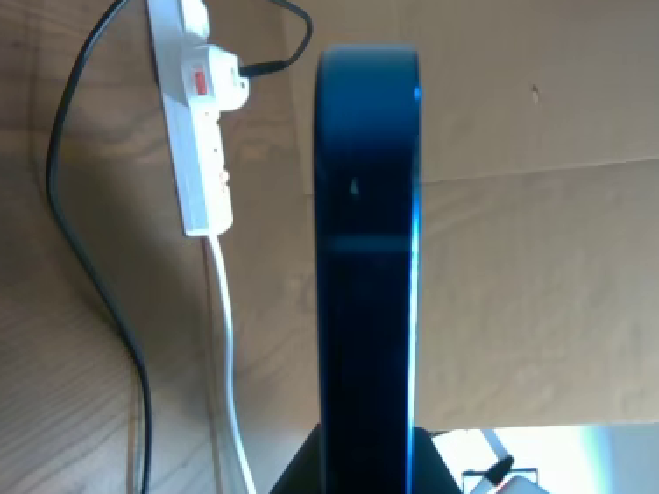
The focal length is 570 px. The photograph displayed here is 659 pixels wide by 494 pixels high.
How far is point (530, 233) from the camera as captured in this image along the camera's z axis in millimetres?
856

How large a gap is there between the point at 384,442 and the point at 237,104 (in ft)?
1.48

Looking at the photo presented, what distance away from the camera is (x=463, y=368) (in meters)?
0.91

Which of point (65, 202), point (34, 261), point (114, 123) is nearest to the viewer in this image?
point (34, 261)

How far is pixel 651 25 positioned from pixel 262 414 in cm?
74.1

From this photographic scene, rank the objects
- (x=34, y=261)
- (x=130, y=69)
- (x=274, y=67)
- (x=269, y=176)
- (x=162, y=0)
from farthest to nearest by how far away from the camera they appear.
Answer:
(x=269, y=176) > (x=274, y=67) > (x=162, y=0) > (x=130, y=69) > (x=34, y=261)

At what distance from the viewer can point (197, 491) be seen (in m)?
0.47

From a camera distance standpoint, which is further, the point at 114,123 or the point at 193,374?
the point at 193,374

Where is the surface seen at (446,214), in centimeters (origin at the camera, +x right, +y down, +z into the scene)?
(18.3, -5.0, 88.1)

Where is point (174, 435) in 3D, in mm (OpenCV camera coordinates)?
(-118, 145, 445)

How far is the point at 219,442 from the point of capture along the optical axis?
0.53 m

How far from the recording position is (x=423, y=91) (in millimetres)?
858

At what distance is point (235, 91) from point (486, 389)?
0.66 metres

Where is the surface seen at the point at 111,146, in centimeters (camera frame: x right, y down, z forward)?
(-14.6, -6.8, 39.9)

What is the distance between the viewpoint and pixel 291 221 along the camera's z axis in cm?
83.4

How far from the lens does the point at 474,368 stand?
910mm

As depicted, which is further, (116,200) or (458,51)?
(458,51)

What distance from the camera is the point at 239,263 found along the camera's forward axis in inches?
24.08

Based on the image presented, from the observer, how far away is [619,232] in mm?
825

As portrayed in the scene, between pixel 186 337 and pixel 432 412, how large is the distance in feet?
1.91

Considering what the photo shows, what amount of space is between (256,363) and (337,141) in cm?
60.4

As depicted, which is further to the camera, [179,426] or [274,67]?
[274,67]

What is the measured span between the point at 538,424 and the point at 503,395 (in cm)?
7.6
